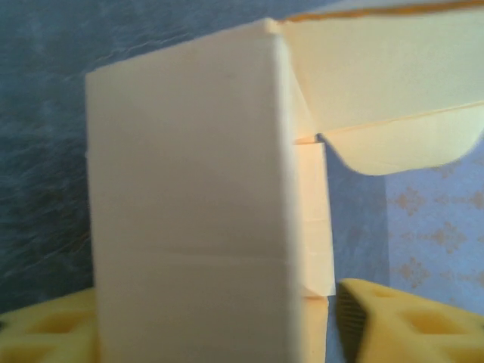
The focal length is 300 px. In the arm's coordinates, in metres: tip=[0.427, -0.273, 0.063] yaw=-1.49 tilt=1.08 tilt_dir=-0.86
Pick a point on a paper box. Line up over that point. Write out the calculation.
Paper box: at (212, 246)
Going straight down, the gripper lands at: (140, 273)
Offset right in the picture ≈ -0.037 m, ignoring height (the point only appears right of the landing spot because of the viewpoint)
Offset up in the picture ≈ 0.019 m
Picture right, in the arm's axes = (cos(yaw), sin(yaw)) = (cos(-1.49), sin(-1.49)) = (0.081, -0.997)
Picture up, in the arm's axes = (-sin(yaw), cos(yaw)) = (0.997, 0.081)
Move = offset right * picture right + offset up * picture up = -0.037 * (0.081, -0.997) + 0.019 * (0.997, 0.081) = (0.016, 0.038) m
New position = tip + move = (0.427, -0.273) + (0.016, 0.038) = (0.443, -0.235) m
Distance to move = sqrt(0.016^2 + 0.038^2) = 0.041 m
Lined up before moving (within 0.02 m)? 0.041 >= 0.02, so no
